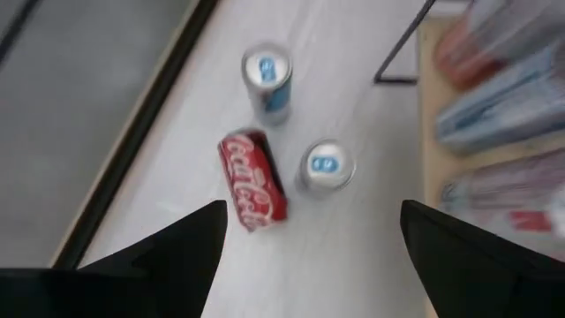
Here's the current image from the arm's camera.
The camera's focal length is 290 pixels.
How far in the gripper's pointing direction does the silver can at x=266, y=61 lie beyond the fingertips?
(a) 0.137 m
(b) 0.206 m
(b)

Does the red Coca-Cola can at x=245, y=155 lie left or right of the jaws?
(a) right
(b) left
(b)

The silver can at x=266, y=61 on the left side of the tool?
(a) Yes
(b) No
(a)

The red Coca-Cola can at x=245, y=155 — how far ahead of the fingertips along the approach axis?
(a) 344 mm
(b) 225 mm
(b)

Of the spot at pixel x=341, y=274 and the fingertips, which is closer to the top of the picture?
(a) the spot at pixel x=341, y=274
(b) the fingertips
(b)

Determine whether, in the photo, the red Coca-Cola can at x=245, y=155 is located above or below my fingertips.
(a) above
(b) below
(a)

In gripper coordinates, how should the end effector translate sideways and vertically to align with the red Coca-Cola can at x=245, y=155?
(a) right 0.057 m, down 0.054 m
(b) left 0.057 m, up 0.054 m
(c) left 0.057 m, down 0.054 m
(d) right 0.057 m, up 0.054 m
(c)

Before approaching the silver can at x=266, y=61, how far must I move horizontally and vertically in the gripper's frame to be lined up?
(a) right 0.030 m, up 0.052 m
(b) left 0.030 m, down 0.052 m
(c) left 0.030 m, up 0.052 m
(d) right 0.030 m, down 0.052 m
(c)

